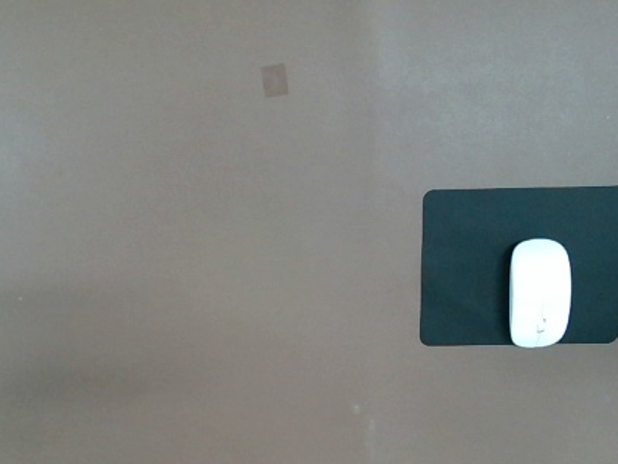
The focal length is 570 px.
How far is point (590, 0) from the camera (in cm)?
53.3
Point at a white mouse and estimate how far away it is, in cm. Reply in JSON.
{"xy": [542, 278], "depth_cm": 55.9}
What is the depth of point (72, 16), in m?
0.548
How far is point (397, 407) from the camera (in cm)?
60.8
